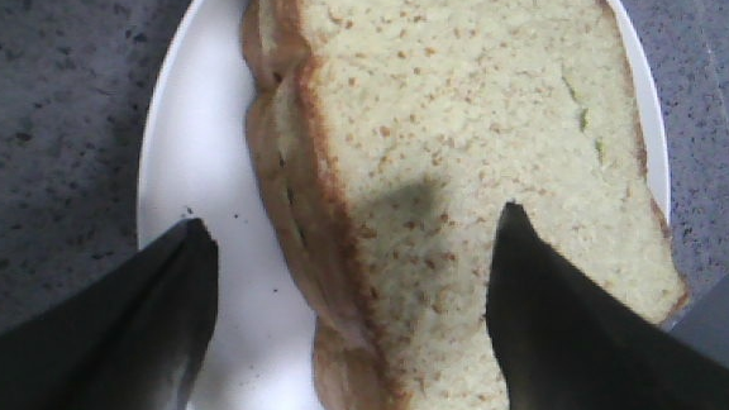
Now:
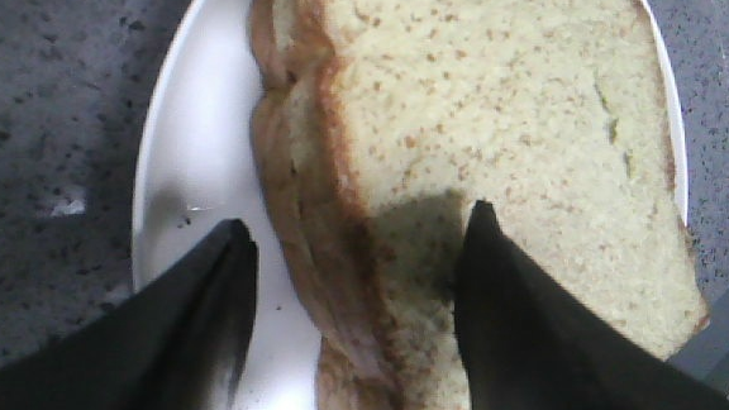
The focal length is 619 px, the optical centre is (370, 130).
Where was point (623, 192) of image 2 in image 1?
[595, 177]
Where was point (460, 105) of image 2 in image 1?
[430, 97]
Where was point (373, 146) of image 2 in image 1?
[350, 134]
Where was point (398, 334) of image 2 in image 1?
[378, 305]
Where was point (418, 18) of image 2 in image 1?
[388, 20]
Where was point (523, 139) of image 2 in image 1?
[493, 128]
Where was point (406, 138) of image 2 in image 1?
[381, 128]
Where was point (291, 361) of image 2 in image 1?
[289, 339]
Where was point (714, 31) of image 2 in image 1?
[698, 26]
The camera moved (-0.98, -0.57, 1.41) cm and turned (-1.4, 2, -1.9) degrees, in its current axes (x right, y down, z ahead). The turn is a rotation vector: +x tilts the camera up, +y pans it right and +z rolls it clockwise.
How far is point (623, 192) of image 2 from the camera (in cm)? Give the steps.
Match in image 1: (595, 177)
Lens distortion: small
Without the rotation = (595, 177) rotated by (1.4, -2, 1.9) degrees = (569, 168)
Parallax in x = 569 - 623 = -54 px
Pixels from centre = 569 - 370 = 199 px
Depth = (focal length × move right - pixels from centre × move ahead) / parallax = (619 × (-0.98) - 199 × 1.41) / (-54) = (-606.62 - 280.59) / (-54) = -887.21 / (-54) = 16.4 cm
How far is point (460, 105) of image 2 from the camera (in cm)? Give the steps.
Match in image 1: (430, 97)
Lens distortion: small
Without the rotation = (430, 97) rotated by (1.4, -2, 1.9) degrees = (410, 84)
Parallax in x = 410 - 460 = -50 px
Pixels from centre = 410 - 370 = 40 px
Depth = (focal length × move right - pixels from centre × move ahead) / parallax = (619 × (-0.98) - 40 × 1.41) / (-50) = (-606.62 - 56.4) / (-50) = -663.02 / (-50) = 13.3 cm
